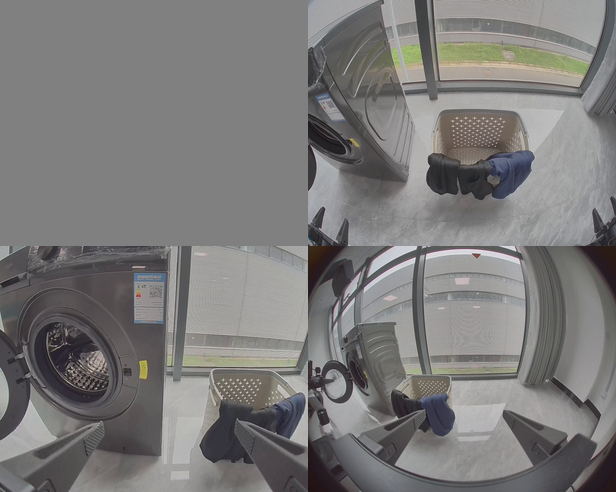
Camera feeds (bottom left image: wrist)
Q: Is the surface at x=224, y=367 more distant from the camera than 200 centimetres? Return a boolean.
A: False
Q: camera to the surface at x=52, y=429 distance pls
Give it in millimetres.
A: 608 millimetres.
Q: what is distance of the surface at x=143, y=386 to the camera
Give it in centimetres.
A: 39.3 centimetres.
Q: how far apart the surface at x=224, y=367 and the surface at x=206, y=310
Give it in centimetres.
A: 56.8 centimetres.
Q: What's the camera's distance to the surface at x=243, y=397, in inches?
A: 26.4 inches.
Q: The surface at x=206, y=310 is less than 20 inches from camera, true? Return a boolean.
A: False
